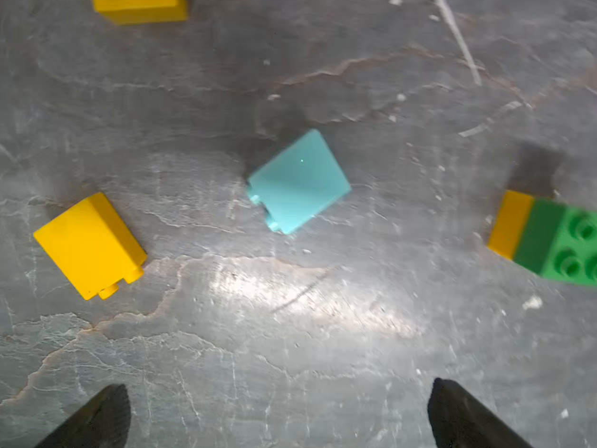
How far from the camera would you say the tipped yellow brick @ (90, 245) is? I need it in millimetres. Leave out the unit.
145
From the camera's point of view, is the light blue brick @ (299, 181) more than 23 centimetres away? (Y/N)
N
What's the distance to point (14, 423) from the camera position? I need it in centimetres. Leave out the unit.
18.1
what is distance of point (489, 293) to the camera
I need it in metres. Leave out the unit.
0.196
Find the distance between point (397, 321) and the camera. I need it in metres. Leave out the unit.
0.194
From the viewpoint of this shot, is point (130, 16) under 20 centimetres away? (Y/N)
Y
